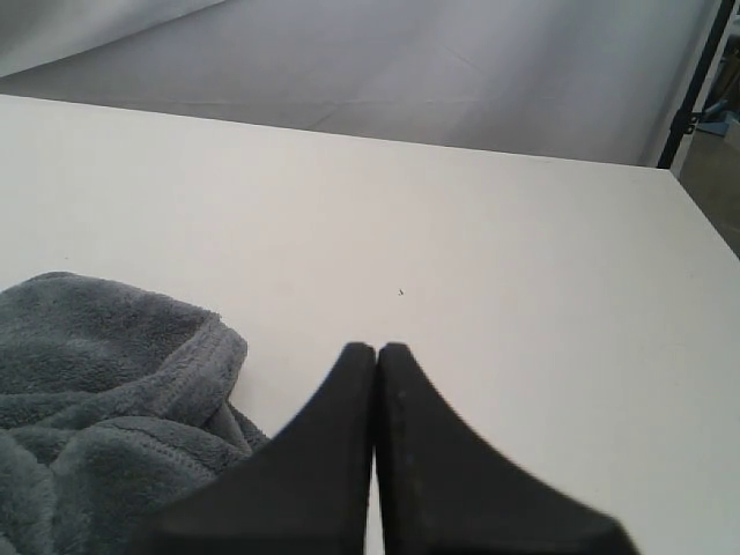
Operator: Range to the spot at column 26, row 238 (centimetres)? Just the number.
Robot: 45.3
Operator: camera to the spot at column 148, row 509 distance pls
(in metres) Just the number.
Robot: 0.227
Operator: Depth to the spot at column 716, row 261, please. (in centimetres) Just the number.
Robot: 51.5
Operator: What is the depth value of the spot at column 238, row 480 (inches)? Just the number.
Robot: 2.6
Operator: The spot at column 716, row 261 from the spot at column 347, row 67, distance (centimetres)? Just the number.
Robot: 74.7
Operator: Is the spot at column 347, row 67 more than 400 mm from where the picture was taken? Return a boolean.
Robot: true
